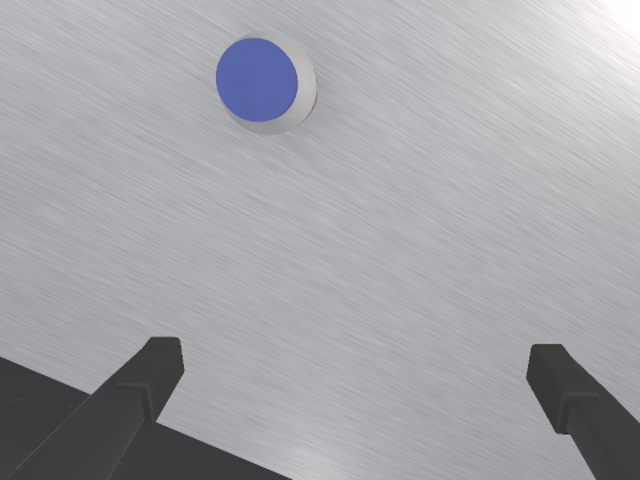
Of the pair the spot at pixel (522,59) and the bottle located at (267,83), the one farther out is the spot at pixel (522,59).
The spot at pixel (342,146) has a depth from the camera of 29cm.
Seen from the camera, the spot at pixel (338,346) lies at a depth of 33cm.
From where the picture was taken, the spot at pixel (268,294) is about 31cm away.
Between the spot at pixel (4,155) and the bottle located at (267,83), the distance is 21cm.
